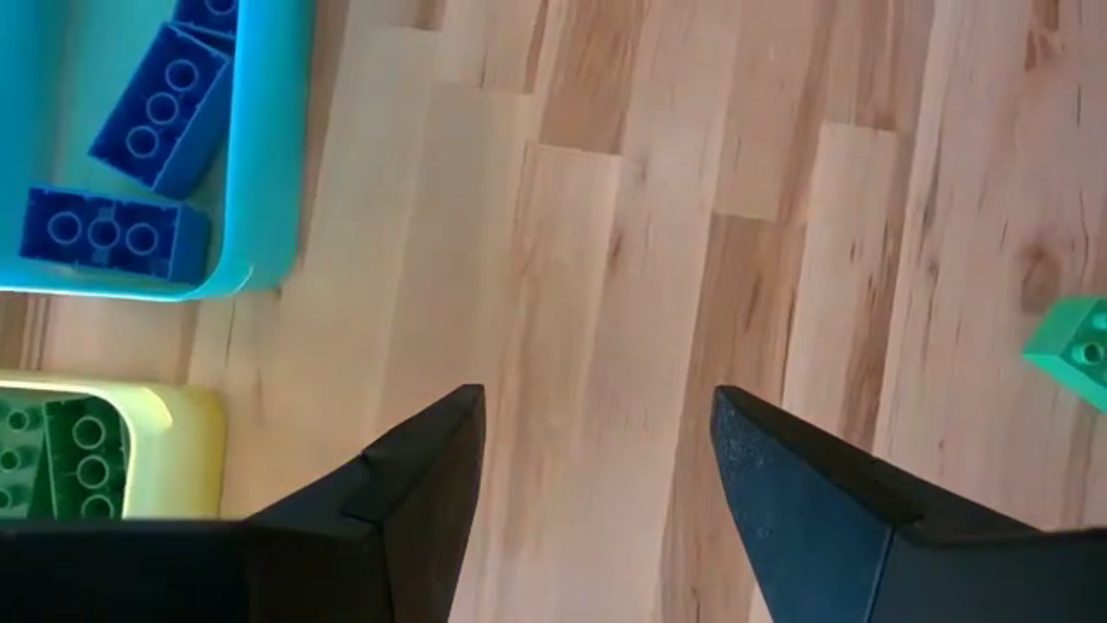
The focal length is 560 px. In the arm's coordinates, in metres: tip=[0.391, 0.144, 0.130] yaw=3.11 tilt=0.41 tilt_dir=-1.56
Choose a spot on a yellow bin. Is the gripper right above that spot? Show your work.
Yellow bin: pixel (182, 424)
Spot straight below the gripper: (588, 378)
Error right in the image ≈ -0.156 m
Error up in the image ≈ -0.015 m
Image right, in the arm's axes = (cos(yaw), sin(yaw)) = (cos(3.11), sin(3.11)) = (-1.000, 0.032)
Image up, in the arm's axes = (-sin(yaw), cos(yaw)) = (-0.032, -1.000)
Move = error right * image right + error up * image up = -0.156 * (-1.000, 0.032) + (-0.015) * (-0.032, -1.000) = (0.156, 0.010) m
New position = tip + move = (0.391, 0.144) + (0.156, 0.010) = (0.547, 0.154) m
Distance to move = sqrt(0.156^2 + 0.010^2) = 0.156 m
Lined up (within 0.02 m)? 0.156 >= 0.02, so no
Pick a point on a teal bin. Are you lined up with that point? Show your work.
Teal bin: pixel (268, 141)
Spot straight below the gripper: (588, 378)
Error right in the image ≈ -0.122 m
Error up in the image ≈ 0.092 m
Image right, in the arm's axes = (cos(yaw), sin(yaw)) = (cos(3.11), sin(3.11)) = (-1.000, 0.032)
Image up, in the arm's axes = (-sin(yaw), cos(yaw)) = (-0.032, -1.000)
Move = error right * image right + error up * image up = -0.122 * (-1.000, 0.032) + 0.092 * (-0.032, -1.000) = (0.119, -0.096) m
New position = tip + move = (0.391, 0.144) + (0.119, -0.096) = (0.510, 0.048) m
Distance to move = sqrt(0.119^2 + (-0.096)^2) = 0.153 m
Lined up (within 0.02 m)? 0.153 >= 0.02, so no
